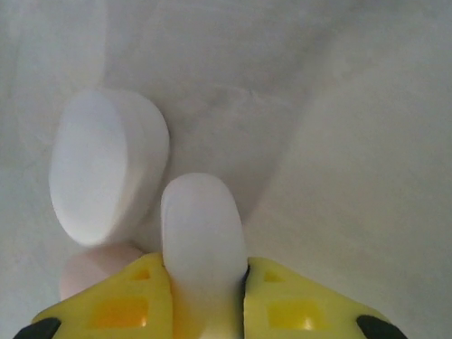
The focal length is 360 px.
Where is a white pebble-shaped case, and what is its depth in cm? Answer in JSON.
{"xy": [199, 215], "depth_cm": 8.4}
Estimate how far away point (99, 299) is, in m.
0.069
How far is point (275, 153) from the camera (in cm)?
10.7
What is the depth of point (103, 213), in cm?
12.3
